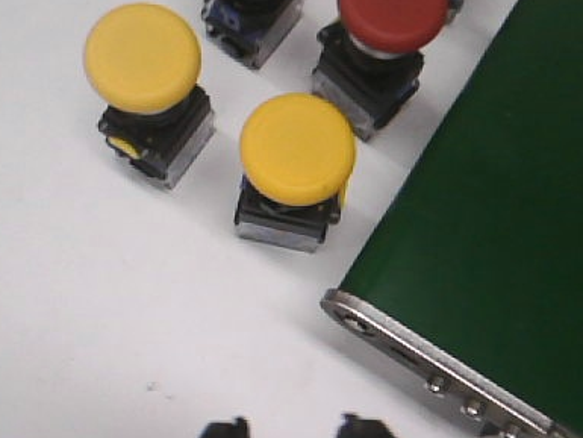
Does the yellow button seen at x=143, y=55 measure less than 0.8 inches from side to side? No
distance from camera to the yellow button seen at x=143, y=55? Answer in inches. ~9.6 inches
From where this photo was taken, how far away is the red button seen at x=391, y=6? Answer in inches. ~10.0 inches
